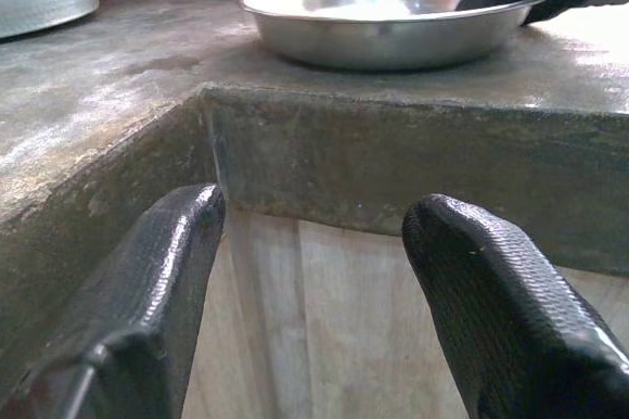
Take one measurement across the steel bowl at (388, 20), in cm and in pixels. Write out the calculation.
Physical size ≈ 13.5 cm
Edges: (256, 23), (524, 18)
Size in the image = √((524 − 256)² + (23 − 18)²) = 268 px
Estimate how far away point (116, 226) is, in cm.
17.8
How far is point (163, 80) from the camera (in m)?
0.244
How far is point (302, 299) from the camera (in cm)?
31.7
